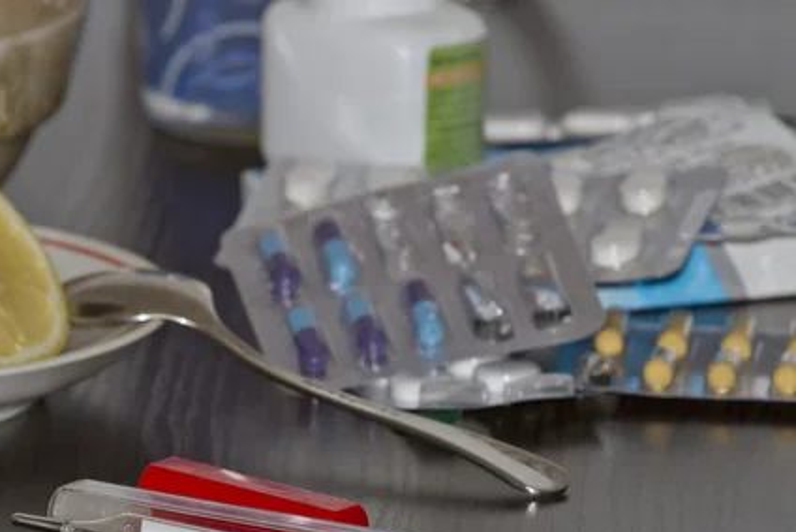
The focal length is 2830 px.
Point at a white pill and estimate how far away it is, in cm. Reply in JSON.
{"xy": [504, 375], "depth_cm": 72.6}
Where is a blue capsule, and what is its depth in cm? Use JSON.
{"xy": [367, 331], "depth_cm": 73.1}
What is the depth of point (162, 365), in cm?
77.8
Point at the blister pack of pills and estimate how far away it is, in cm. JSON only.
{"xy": [417, 282], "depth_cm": 75.1}
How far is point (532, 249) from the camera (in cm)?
76.3
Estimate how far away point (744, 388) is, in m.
0.727
